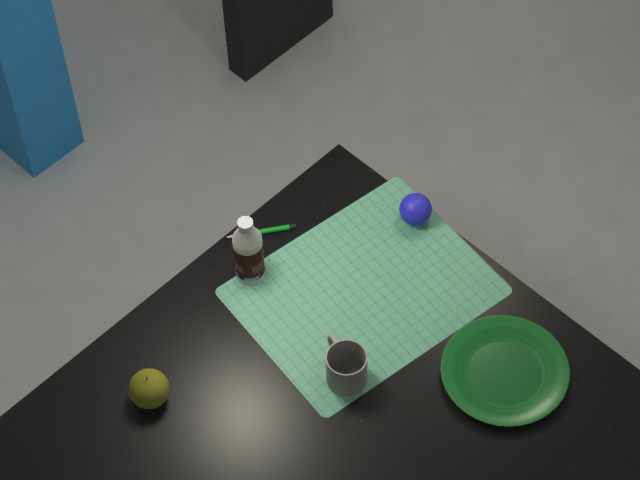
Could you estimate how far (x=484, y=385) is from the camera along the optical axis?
2870 mm

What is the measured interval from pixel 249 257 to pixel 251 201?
4.032 feet

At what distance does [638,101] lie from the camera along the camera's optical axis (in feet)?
14.221

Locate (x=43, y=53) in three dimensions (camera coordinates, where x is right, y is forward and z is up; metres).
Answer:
(-0.716, 3.931, 0.483)

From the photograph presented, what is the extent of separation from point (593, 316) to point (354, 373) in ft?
4.213

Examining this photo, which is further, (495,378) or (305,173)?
(305,173)

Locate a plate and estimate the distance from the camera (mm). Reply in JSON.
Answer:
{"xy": [505, 370], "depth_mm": 2888}

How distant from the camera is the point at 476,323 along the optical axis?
9.633 feet

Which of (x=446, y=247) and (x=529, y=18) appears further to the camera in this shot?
(x=529, y=18)

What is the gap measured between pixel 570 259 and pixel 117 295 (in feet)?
3.939

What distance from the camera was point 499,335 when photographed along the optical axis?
292.9 cm

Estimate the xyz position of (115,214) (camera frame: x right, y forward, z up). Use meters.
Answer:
(-0.558, 4.142, 0.070)

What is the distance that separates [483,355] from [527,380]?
0.320 feet

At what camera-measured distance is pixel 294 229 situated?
3.096 metres

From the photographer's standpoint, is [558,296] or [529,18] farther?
[529,18]

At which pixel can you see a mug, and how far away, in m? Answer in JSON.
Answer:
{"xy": [346, 366], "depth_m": 2.901}

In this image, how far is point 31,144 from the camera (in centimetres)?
411.9

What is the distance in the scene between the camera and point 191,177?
4.211 meters

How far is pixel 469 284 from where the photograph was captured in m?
3.008
